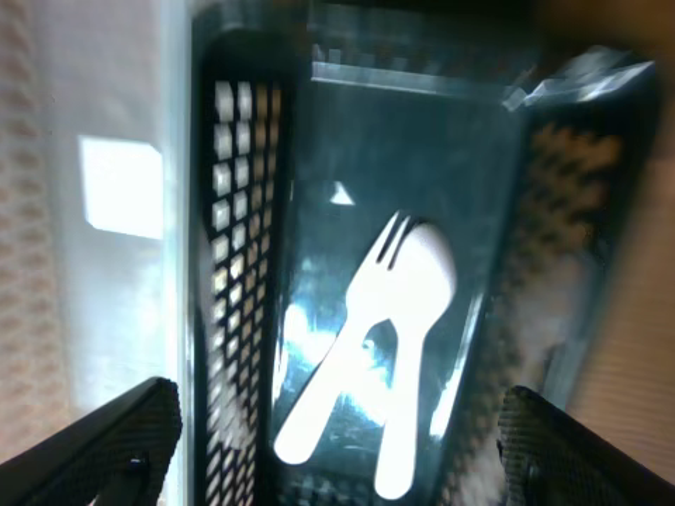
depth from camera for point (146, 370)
27.3 cm

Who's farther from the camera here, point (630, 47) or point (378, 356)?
point (378, 356)

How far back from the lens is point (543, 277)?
21.9 cm

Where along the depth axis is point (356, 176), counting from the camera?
21.2 cm

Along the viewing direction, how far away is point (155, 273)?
25.0 cm

